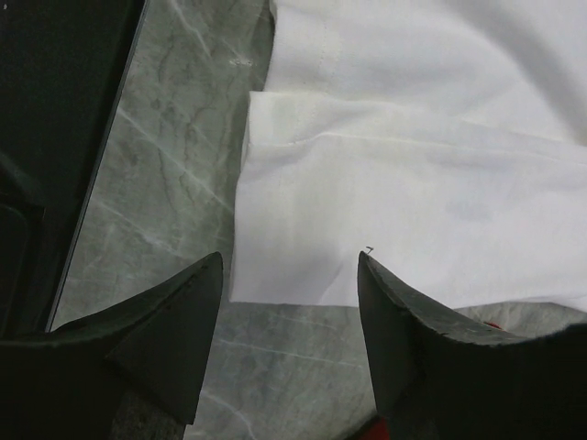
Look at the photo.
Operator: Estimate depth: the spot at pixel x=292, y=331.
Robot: About 20 centimeters from the camera.
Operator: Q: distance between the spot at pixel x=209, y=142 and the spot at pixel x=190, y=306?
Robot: Around 8 centimeters, point to point.
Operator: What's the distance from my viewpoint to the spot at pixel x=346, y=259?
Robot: 18 centimeters, roughly.
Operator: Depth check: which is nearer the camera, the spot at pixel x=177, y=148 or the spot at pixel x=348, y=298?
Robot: The closer one is the spot at pixel x=177, y=148.
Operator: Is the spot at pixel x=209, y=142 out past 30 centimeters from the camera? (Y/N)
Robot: N
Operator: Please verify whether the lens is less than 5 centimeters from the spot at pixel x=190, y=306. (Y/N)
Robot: N
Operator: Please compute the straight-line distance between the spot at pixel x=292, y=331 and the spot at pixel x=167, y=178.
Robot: I'd say 10 centimeters.
